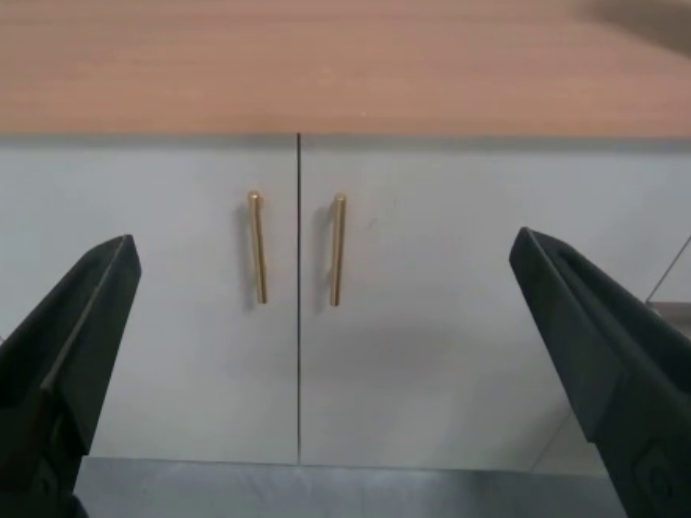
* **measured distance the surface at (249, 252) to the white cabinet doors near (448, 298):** 22.6 cm
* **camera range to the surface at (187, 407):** 70.3 cm
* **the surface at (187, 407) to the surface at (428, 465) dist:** 42.5 cm
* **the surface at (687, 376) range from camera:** 9.1 cm
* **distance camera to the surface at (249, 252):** 50.9 cm
